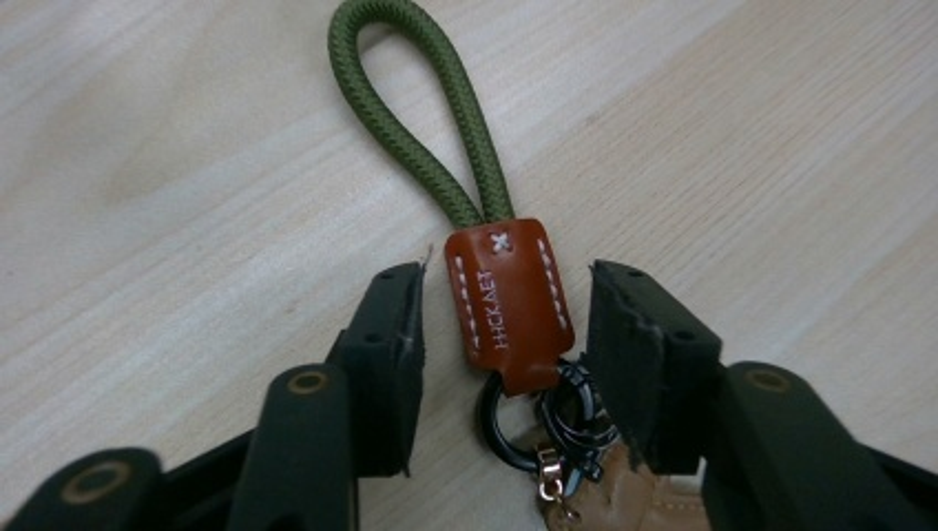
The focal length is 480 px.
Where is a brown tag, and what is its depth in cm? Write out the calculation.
Pixel: (509, 299)
Opposite edges: (492, 225), (531, 391)
Size in pixels = sqrt((531 - 492)^2 + (391 - 225)^2) = 171 px
Actual size: about 3.8 cm
Depth = focal length * actual size / size in pixels = 480 * 3.8 / 171 = 10.7 cm
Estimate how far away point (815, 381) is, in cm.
12.4
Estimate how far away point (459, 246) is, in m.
0.11
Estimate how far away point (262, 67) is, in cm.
11.9
